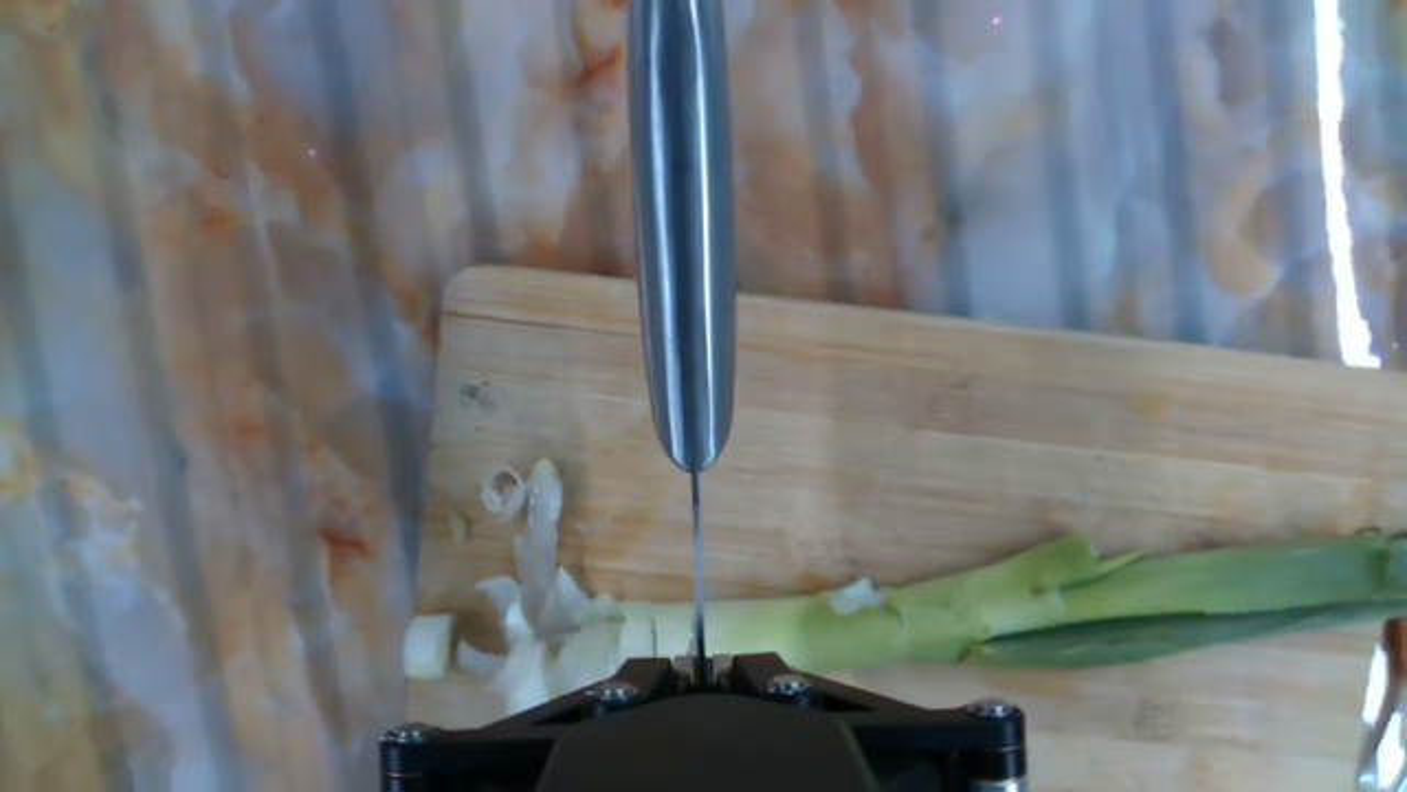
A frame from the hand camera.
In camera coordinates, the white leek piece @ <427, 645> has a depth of 12.7 in.
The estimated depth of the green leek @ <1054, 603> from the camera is 12.9 in.
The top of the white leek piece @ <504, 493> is 0.8 in above the tabletop.
